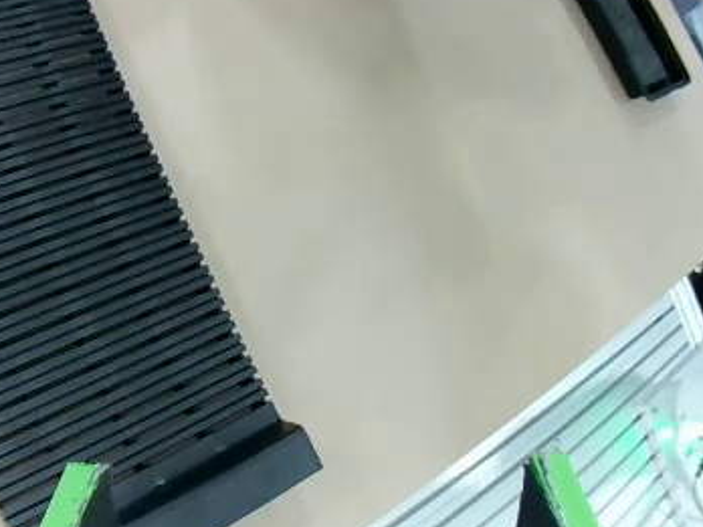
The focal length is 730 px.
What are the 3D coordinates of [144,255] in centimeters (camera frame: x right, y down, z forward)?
(-12.3, -0.5, 42.6)

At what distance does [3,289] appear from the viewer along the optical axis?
37.5cm

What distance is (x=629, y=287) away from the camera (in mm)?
713

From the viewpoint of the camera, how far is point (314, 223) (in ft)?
1.724

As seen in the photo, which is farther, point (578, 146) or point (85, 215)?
point (578, 146)

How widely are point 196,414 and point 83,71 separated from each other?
22.6 cm

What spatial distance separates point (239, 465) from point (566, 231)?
0.413 meters

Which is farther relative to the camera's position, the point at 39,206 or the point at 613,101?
the point at 613,101

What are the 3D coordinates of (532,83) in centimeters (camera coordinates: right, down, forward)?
(18.3, -18.1, 71.1)

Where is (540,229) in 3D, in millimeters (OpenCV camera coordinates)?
(173, -32, 658)

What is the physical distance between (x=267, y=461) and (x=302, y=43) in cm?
32.9

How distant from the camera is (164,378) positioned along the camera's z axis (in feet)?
1.350

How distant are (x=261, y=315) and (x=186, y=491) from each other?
0.139 metres

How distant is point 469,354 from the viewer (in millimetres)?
573

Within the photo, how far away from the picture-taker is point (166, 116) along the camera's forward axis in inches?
19.02

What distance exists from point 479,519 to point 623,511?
252 mm

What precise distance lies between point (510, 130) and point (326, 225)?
240 mm

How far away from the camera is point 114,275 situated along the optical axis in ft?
1.353

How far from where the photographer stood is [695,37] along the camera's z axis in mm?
2108

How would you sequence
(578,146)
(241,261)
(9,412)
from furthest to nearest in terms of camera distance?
1. (578,146)
2. (241,261)
3. (9,412)

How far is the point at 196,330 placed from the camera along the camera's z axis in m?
0.431

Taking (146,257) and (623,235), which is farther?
(623,235)

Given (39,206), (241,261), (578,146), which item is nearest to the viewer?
(39,206)
